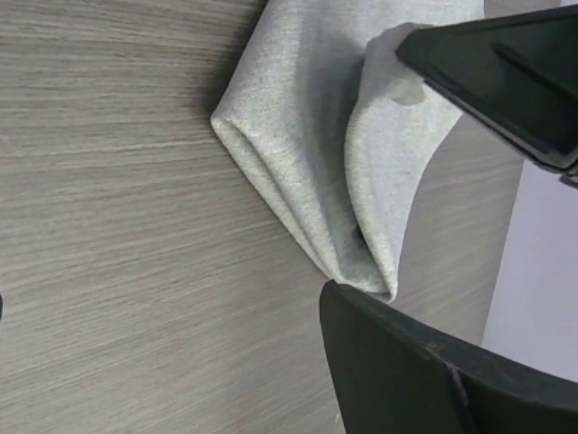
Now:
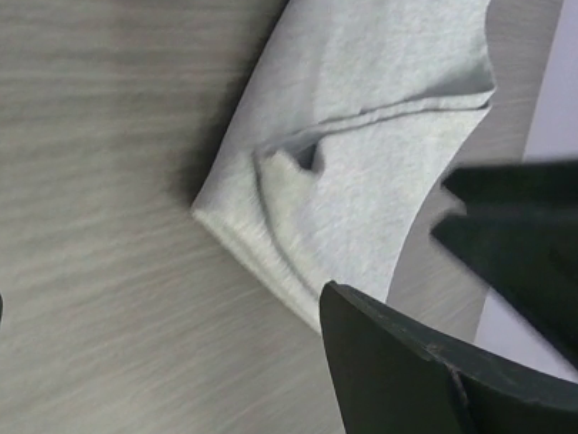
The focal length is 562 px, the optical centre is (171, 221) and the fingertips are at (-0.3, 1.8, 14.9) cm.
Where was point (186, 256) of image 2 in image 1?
[205, 172]
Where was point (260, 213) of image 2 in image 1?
[274, 127]
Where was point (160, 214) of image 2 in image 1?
[182, 127]
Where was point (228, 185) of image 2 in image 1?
[244, 96]
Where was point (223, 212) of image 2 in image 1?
[240, 119]
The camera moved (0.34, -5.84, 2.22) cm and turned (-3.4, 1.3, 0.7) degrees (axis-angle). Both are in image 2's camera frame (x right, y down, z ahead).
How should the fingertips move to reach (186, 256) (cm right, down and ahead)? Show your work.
Match in image 1: (205, 172)
Lens distortion: small
Corrected for the turn = (205, 172) rotated by (3.4, -1.3, -0.7) degrees = (192, 138)
Parallax in y = 138 - 256 = -118 px
Pixels from centre = 138 - 221 = -83 px
Depth = (focal length * move down - pixels from centre * move ahead) / parallax = (562 * (-5.84) - (-83) * 2.22) / (-118) = (-3282.08 - (-184.26)) / (-118) = -3097.82 / (-118) = 26.3 cm
Right of the camera = (x - centre x) * depth / focal length = (186 - 171) * 26.3 / 562 = 0.7 cm
Down from the camera = (y - centre y) * depth / focal length = (256 - 221) * 26.3 / 562 = 1.6 cm
From the fingertips = (right, down, depth) - fingertips = (0.7, 1.6, 26.3) - (-0.3, 1.8, 14.9) = (1.0, -0.2, 11.4) cm
Is that point where the fingertips would close? no
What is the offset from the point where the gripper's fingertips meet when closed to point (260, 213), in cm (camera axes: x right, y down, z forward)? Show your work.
Match in image 1: (274, 127)
Lens distortion: small
Corrected for the turn = (274, 127) rotated by (3.4, -1.3, -0.7) degrees = (261, 92)
Parallax in y = 92 - 213 = -121 px
Pixels from centre = 92 - 221 = -129 px
Depth = (focal length * move down - pixels from centre * move ahead) / parallax = (562 * (-5.84) - (-129) * 2.22) / (-121) = (-3282.08 - (-286.38)) / (-121) = -2995.7 / (-121) = 24.8 cm
Right of the camera = (x - centre x) * depth / focal length = (260 - 171) * 24.8 / 562 = 3.9 cm
Down from the camera = (y - centre y) * depth / focal length = (213 - 221) * 24.8 / 562 = -0.4 cm
From the fingertips = (right, down, depth) - fingertips = (3.9, -0.4, 24.8) - (-0.3, 1.8, 14.9) = (4.2, -2.2, 9.9) cm
Is that point where the fingertips would close? no
